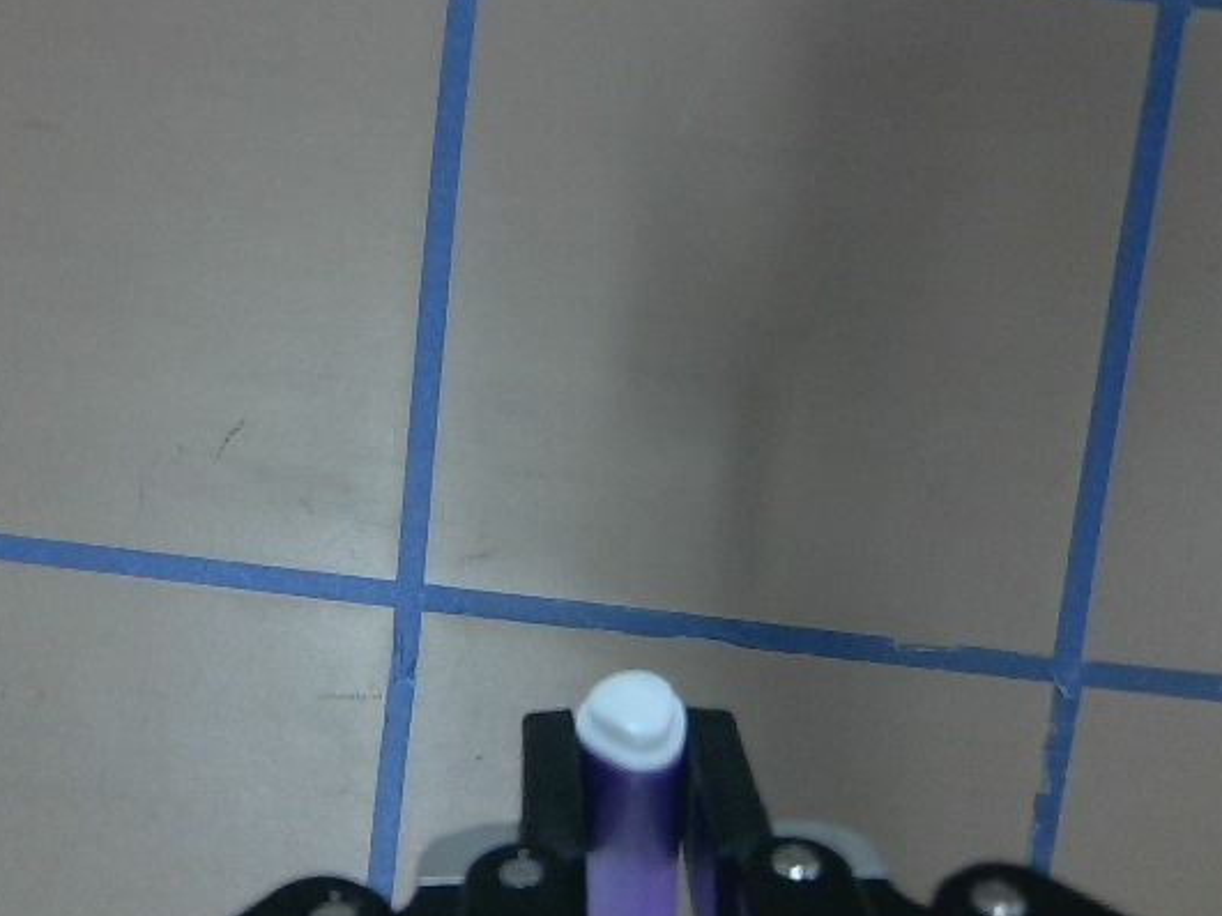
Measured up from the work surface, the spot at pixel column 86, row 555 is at 0.0 cm.
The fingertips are 22.6 cm off the work surface.
